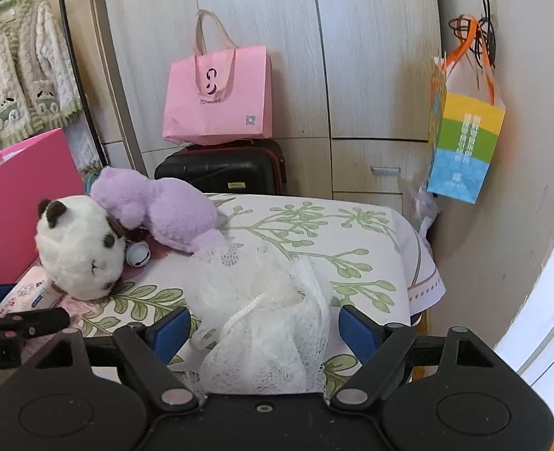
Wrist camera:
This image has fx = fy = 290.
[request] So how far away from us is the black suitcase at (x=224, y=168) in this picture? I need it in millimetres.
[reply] 761
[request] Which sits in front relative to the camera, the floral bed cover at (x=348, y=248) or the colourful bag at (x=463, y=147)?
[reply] floral bed cover
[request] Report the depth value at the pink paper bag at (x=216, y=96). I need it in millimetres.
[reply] 750
